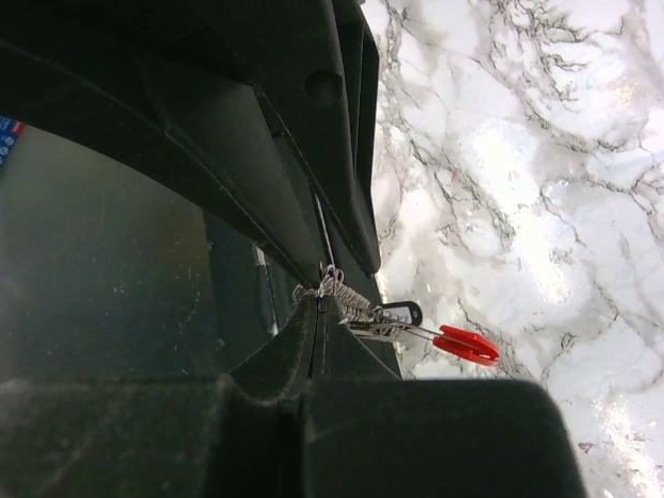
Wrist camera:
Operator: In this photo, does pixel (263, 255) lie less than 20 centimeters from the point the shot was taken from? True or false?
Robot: False.
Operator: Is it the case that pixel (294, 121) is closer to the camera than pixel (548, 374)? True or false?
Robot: True.
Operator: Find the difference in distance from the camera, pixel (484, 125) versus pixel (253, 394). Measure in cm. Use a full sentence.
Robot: Along the optical axis, pixel (484, 125) is offset behind pixel (253, 394) by 28.9 centimeters.
